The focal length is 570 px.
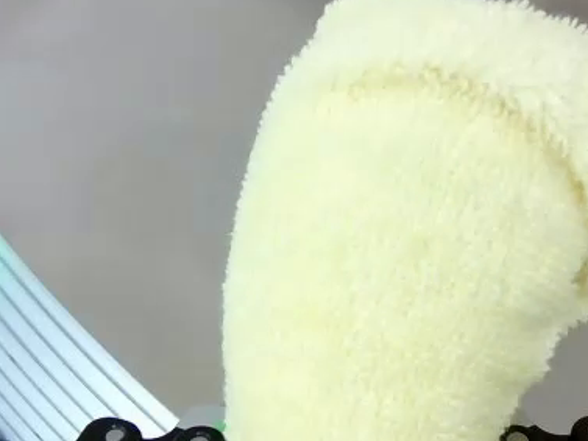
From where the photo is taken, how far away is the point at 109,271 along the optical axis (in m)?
0.323

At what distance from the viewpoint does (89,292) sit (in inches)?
13.02

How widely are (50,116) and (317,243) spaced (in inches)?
11.38

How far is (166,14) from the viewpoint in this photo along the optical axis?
0.939ft

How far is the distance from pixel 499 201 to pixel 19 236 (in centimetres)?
34.1

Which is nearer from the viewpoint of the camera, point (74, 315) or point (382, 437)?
point (382, 437)

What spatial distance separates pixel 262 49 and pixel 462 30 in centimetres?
20.1

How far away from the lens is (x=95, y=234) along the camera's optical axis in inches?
12.70

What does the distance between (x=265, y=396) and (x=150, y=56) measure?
244mm

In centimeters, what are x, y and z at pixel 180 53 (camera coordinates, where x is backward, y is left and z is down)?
(-28.7, 6.2, -8.7)

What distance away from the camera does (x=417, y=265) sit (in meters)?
0.082

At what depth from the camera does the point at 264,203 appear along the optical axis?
9.4cm

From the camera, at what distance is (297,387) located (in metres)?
0.090

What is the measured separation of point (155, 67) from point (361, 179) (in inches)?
9.36

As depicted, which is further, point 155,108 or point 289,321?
point 155,108

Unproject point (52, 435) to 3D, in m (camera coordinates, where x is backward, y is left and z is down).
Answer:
(-0.565, 0.277, 0.237)

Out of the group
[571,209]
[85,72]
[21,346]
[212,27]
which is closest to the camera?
[571,209]

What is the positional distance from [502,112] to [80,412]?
57.4cm

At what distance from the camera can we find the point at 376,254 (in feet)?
0.275

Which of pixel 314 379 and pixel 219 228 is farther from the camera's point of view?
pixel 219 228

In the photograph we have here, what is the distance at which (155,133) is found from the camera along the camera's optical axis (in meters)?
0.298

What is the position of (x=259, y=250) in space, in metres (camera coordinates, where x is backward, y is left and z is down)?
(-0.094, 0.006, 0.005)

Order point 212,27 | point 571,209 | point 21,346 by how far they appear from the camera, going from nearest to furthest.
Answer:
point 571,209, point 212,27, point 21,346
